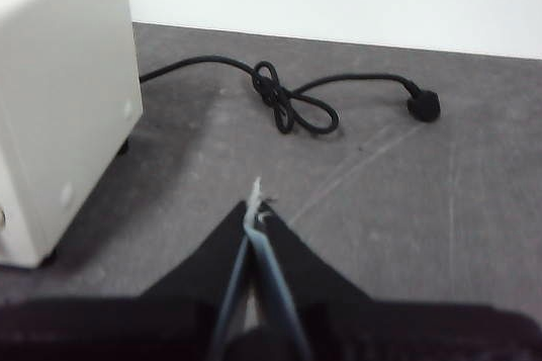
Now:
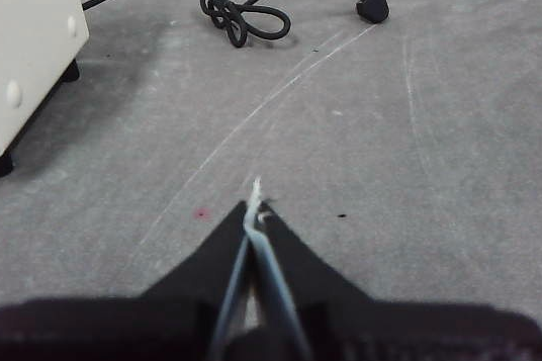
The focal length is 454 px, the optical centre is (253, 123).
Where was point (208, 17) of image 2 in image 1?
[257, 93]
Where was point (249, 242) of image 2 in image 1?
on the gripper
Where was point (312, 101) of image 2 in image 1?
[351, 216]
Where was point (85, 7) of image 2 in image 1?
[142, 80]
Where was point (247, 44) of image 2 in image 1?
[293, 131]
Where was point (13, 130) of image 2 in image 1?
[62, 229]
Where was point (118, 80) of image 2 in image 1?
[164, 159]
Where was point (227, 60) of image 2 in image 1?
[271, 148]
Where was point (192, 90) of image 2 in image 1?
[233, 183]
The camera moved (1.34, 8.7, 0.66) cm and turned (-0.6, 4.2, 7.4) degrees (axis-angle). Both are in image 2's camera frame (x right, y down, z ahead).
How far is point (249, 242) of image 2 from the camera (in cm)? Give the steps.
Match in image 1: it moves with the camera, so can't triangulate
Depth ≈ 10.8 cm
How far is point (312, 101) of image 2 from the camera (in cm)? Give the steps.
Match in image 1: (351, 216)
Lens distortion: small
With the camera's turn undone = (351, 216) rotated by (0.6, -4.2, -7.4) degrees = (327, 199)
Disparity in y = 199 - 101 = 98 px
Pixels from centre = 199 - 123 = 76 px
Depth = (focal length × move down - pixels from centre × move ahead) / disparity = (454 × 8.7 - 76 × 0.66) / 98 = (3949.8 - 50.16) / 98 = 3899.64 / 98 = 39.8 cm
